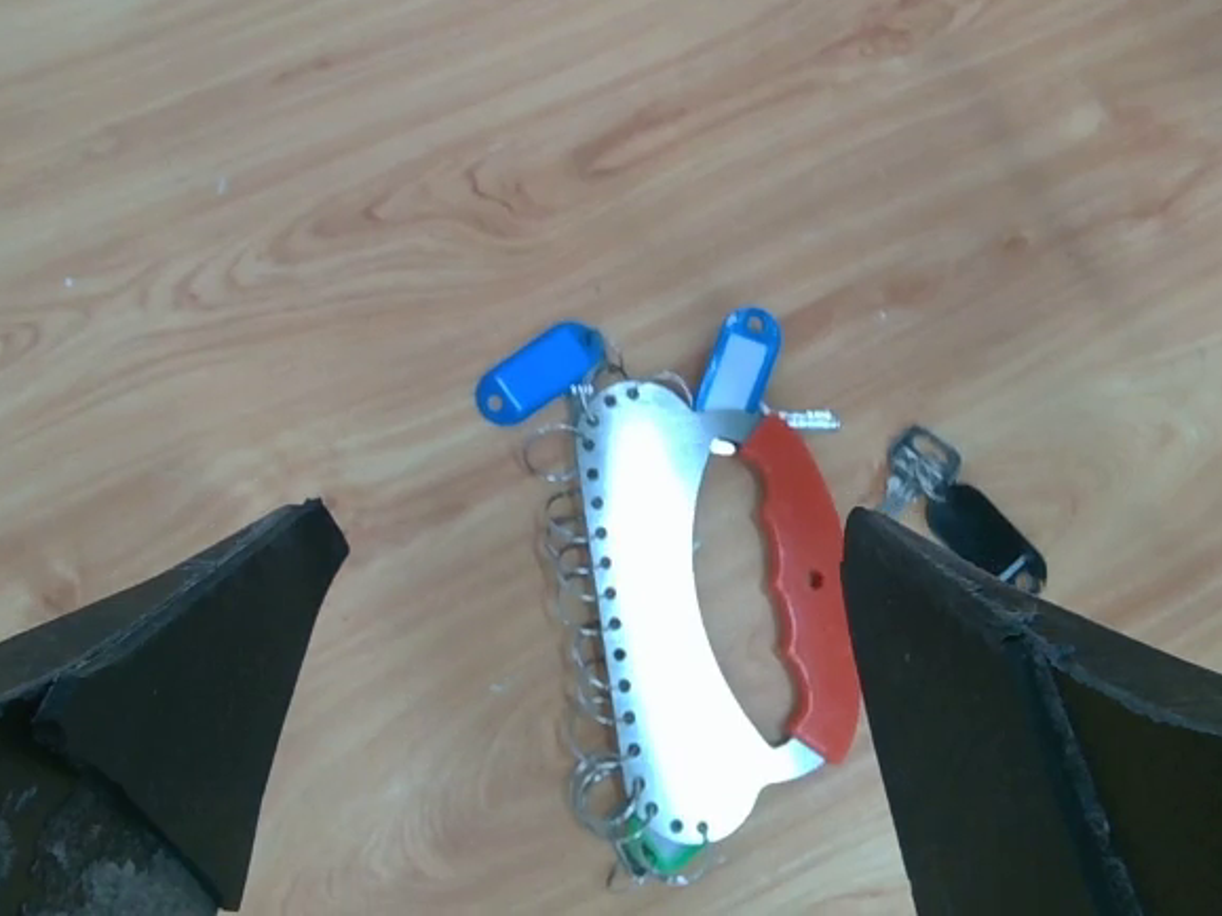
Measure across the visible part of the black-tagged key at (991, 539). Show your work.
True size ≈ 4.6 cm
Opposite edges: (936, 498), (1044, 579)
Size in the image = √((1044 − 936)² + (579 − 498)²) = 135 px
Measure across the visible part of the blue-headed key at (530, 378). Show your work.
True size ≈ 5.1 cm
Opposite edges: (481, 413), (599, 331)
Size in the image = √((599 − 481)² + (413 − 331)²) = 144 px
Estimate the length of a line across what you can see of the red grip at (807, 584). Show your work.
True size ≈ 11.6 cm
Opposite edges: (777, 418), (840, 761)
Size in the image = √((840 − 777)² + (761 − 418)²) = 349 px
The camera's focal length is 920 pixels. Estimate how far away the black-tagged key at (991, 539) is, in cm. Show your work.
Depth = focal length × true size / size in the image = 920 × 4.6 / 135 = 31.3 cm
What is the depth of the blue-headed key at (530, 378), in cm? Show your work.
Depth = focal length × true size / size in the image = 920 × 5.1 / 144 = 32.6 cm
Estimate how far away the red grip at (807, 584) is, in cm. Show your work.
Depth = focal length × true size / size in the image = 920 × 11.6 / 349 = 30.6 cm
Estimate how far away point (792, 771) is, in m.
0.294
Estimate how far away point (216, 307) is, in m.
0.328
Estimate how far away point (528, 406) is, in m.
0.320
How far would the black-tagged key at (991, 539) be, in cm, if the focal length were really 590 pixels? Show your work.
Depth = focal length × true size / size in the image = 590 × 4.6 / 135 = 20.1 cm
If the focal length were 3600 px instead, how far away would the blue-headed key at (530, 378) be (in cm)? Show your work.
Depth = focal length × true size / size in the image = 3600 × 5.1 / 144 = 127.5 cm
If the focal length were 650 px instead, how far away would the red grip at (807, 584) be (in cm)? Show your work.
Depth = focal length × true size / size in the image = 650 × 11.6 / 349 = 21.6 cm
